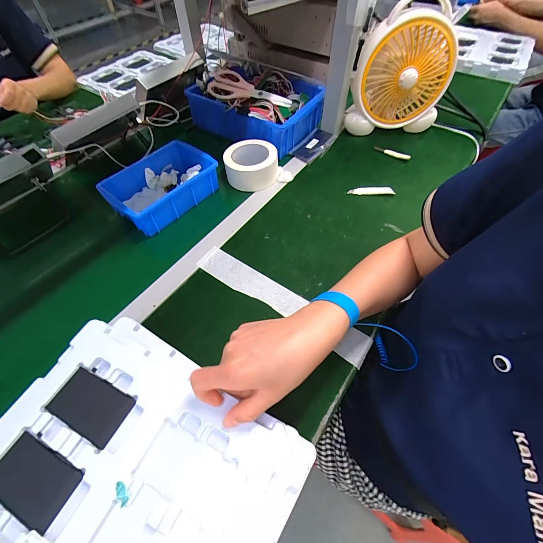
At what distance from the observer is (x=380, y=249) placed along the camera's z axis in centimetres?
40.0

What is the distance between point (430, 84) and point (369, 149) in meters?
0.178

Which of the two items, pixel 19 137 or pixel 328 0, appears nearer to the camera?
pixel 328 0

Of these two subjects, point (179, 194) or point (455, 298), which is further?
point (179, 194)

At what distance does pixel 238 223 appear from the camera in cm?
54.7

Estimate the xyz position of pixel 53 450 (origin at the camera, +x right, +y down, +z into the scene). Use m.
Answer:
(-0.210, 0.173, 0.271)

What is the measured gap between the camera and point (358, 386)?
1.454 feet

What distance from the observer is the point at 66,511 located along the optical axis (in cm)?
24.5

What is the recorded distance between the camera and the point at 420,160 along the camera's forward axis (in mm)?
641

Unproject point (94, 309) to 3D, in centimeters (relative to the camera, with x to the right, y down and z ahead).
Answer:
(-34.4, 7.4, 54.4)

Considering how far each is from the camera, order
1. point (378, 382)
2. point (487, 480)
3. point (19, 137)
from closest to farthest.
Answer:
point (487, 480) → point (378, 382) → point (19, 137)

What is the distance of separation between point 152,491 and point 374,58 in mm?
787

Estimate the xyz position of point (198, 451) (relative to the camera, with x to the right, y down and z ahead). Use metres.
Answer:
(-0.070, 0.174, 0.271)

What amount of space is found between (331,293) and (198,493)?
0.746ft

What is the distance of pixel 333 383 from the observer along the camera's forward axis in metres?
0.378

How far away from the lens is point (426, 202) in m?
0.337

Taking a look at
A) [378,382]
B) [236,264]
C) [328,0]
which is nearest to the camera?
[378,382]

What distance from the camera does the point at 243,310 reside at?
0.442 metres

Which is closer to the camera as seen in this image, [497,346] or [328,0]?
[497,346]

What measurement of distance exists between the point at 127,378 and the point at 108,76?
97.7 centimetres

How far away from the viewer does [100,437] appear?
277mm

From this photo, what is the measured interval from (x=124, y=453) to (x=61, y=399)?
0.097m

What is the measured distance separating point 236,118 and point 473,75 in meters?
0.802
